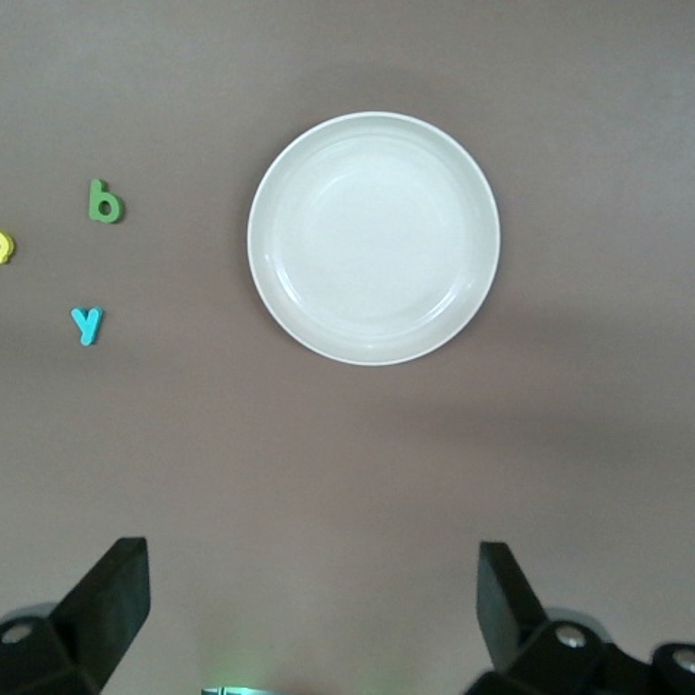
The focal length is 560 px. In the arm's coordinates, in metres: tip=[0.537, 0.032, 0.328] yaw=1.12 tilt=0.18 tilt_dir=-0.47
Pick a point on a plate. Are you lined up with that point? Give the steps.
Plate: pixel (375, 223)
Going straight down, the gripper lands at: (339, 308)
Gap right in the image ≈ 0.030 m
Gap up in the image ≈ 0.070 m
Image right, in the arm's axes = (cos(yaw), sin(yaw)) = (cos(1.12), sin(1.12)) = (0.436, 0.900)
Image up, in the arm's axes = (-sin(yaw), cos(yaw)) = (-0.900, 0.436)
Move = gap right · image right + gap up · image up = 0.030 · (0.436, 0.900) + 0.070 · (-0.900, 0.436) = (-0.050, 0.058) m
Target = tip + move = (0.537, 0.032) + (-0.050, 0.058) = (0.487, 0.090) m
Length of the move = √((-0.050)² + 0.058²) = 0.077 m
Lined up (within 0.02 m)? 0.077 ≥ 0.02, so no
